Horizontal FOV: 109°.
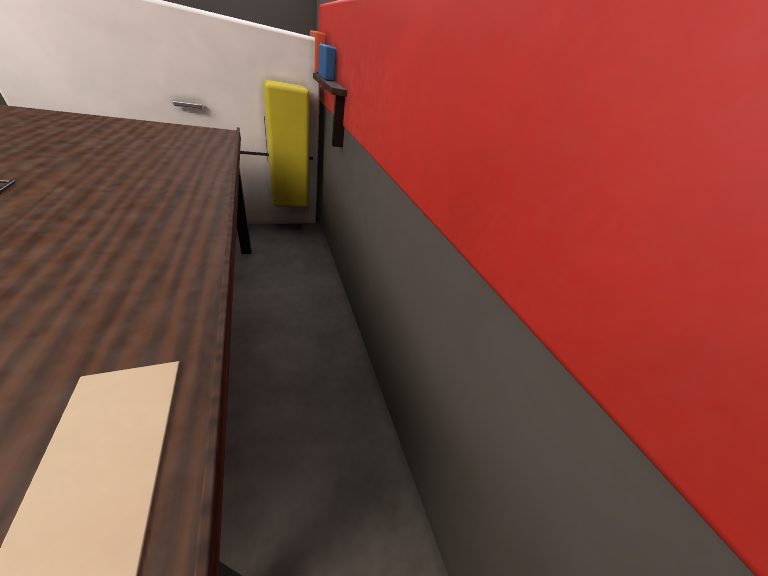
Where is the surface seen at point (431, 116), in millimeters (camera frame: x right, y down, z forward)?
(129, -465, 750)

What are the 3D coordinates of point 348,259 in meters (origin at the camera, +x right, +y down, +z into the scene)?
(-0.220, -0.176, 1.713)

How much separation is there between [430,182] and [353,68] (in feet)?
3.035

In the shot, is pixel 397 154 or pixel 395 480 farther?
pixel 395 480

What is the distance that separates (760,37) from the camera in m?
0.257

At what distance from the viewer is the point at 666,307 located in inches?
13.20

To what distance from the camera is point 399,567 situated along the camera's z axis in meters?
0.903

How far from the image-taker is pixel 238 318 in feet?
5.042

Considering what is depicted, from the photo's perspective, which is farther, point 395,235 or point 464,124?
point 395,235

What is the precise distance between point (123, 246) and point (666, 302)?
41.11 inches

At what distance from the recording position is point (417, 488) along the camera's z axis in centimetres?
107.3

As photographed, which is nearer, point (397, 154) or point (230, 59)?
point (397, 154)

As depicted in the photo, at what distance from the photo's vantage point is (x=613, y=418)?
40.2 centimetres

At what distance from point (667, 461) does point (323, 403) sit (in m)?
1.157

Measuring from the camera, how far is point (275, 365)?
1364 mm

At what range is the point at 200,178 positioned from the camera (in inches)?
40.36

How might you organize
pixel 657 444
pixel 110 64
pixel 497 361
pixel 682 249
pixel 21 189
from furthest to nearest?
pixel 110 64 → pixel 21 189 → pixel 497 361 → pixel 657 444 → pixel 682 249

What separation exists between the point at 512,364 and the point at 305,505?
911 mm

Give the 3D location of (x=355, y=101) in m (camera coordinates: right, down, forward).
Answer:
(-0.134, -0.879, 1.304)

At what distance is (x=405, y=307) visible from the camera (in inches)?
40.45

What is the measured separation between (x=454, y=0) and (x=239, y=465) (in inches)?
60.68

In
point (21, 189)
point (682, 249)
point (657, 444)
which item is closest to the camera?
point (682, 249)

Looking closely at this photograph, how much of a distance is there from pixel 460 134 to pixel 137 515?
2.789ft
